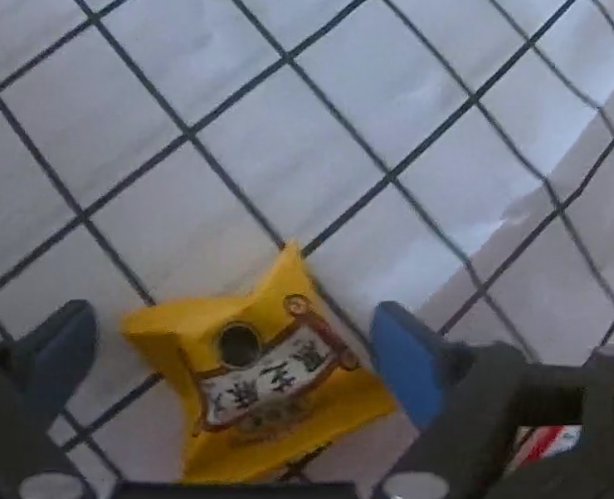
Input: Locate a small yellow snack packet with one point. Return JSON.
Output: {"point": [258, 369]}
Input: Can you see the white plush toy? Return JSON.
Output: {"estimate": false}
